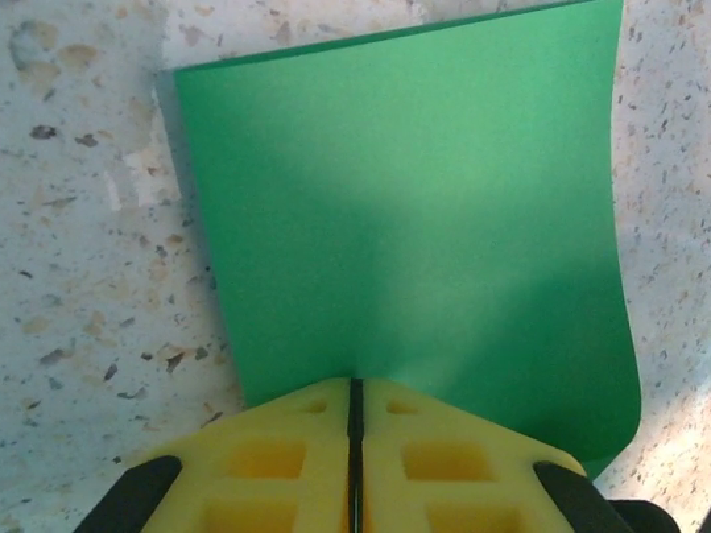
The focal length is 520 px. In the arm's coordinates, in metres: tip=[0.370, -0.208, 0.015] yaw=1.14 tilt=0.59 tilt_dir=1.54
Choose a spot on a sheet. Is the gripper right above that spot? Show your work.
Sheet: at (416, 203)
Spot straight below the gripper: (342, 390)
Error right in the picture ≈ 0.012 m
Error up in the picture ≈ 0.035 m
Picture right, in the arm's axes = (cos(yaw), sin(yaw)) = (cos(1.14), sin(1.14)) = (0.418, 0.909)
Picture up, in the arm's axes = (-sin(yaw), cos(yaw)) = (-0.909, 0.418)
Move = error right × picture right + error up × picture up = 0.012 × (0.418, 0.909) + 0.035 × (-0.909, 0.418) = (-0.027, 0.026) m
Goal = tip + move = (0.370, -0.208) + (-0.027, 0.026) = (0.343, -0.182) m
Distance to move = √((-0.027)² + 0.026²) = 0.037 m
Lined up (within 0.02 m)? 0.037 ≥ 0.02, so no
